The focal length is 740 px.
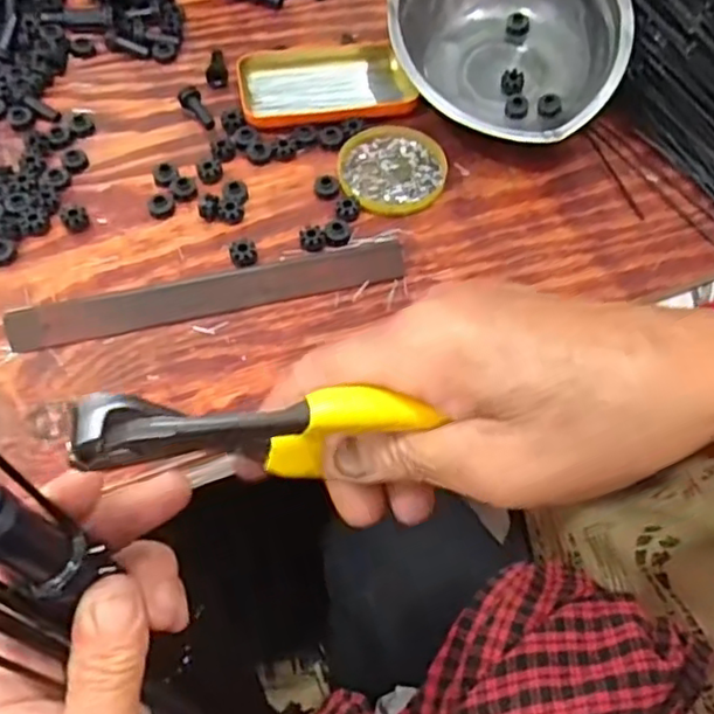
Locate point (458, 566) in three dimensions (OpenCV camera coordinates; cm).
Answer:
(8.1, 16.6, 57.9)

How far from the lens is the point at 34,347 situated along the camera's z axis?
1.647 feet

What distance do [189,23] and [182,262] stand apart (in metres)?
0.276

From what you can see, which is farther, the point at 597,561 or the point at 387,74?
the point at 597,561

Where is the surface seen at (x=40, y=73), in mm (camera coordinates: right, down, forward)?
(-267, -240, 640)

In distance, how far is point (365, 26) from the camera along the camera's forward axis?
0.681 m

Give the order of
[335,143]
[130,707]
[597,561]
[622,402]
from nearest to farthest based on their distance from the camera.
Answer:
[622,402]
[130,707]
[335,143]
[597,561]

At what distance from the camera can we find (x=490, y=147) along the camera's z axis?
0.602 metres

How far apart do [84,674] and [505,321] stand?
0.175 meters

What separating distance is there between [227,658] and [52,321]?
71.3 cm

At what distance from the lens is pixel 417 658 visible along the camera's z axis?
578 mm

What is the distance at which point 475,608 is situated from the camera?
53.9 centimetres

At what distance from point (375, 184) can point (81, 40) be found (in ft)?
1.004

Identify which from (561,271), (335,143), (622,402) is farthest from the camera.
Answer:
(335,143)

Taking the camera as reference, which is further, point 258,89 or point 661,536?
point 661,536

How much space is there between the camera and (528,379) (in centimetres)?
19.5

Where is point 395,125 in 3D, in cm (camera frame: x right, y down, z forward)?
(3.2, -19.0, 60.4)

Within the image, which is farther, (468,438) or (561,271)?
(561,271)

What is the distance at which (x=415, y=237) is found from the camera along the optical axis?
0.552m

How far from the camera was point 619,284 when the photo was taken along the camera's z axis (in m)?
0.527

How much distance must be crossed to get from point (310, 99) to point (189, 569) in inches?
27.24

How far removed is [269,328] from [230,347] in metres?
0.029

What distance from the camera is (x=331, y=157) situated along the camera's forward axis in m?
0.592
